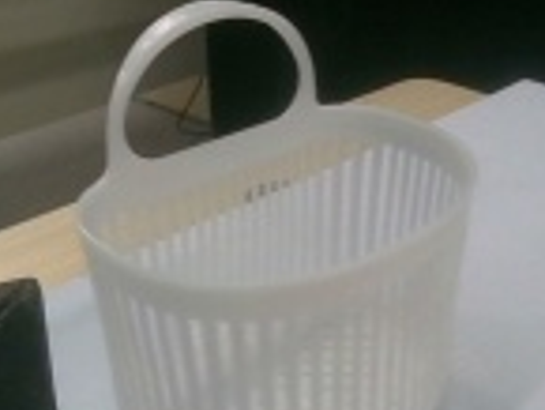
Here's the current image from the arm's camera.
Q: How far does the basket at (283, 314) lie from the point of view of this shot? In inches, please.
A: 8.6
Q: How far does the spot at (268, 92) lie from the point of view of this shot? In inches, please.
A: 54.8
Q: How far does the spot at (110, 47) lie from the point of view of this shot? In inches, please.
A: 65.5
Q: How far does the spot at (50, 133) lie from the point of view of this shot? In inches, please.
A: 66.4
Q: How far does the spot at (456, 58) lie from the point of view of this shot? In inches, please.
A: 49.8
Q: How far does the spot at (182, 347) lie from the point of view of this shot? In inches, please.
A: 9.1
